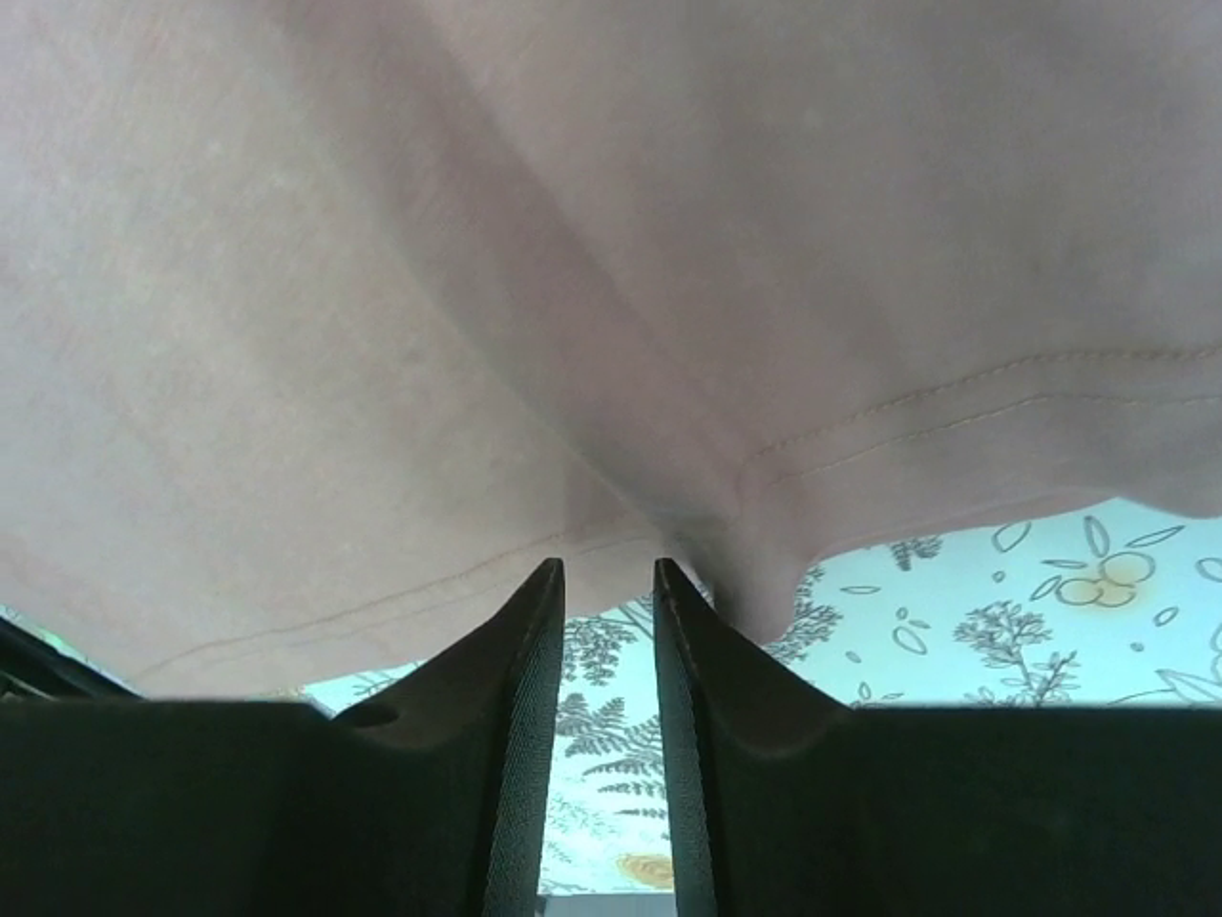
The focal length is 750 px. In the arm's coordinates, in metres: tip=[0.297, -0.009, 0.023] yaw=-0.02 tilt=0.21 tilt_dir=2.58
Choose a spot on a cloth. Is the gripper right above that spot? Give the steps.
Cloth: at (405, 300)
Where the gripper would land: (615, 520)
Gap right in the picture ~ -0.037 m
Gap up in the picture ~ 0.049 m
Picture right, in the arm's axes = (cos(yaw), sin(yaw)) = (cos(-0.02), sin(-0.02)) = (1.000, -0.020)
Picture up, in the arm's axes = (-sin(yaw), cos(yaw)) = (0.020, 1.000)
Move = gap right * picture right + gap up * picture up = -0.037 * (1.000, -0.020) + 0.049 * (0.020, 1.000) = (-0.036, 0.050) m
Target = tip + move = (0.297, -0.009) + (-0.036, 0.050) = (0.261, 0.041) m
Length of the move = sqrt((-0.036)**2 + 0.050**2) = 0.062 m
Lined up (within 0.02 m)? 0.062 >= 0.02, so no
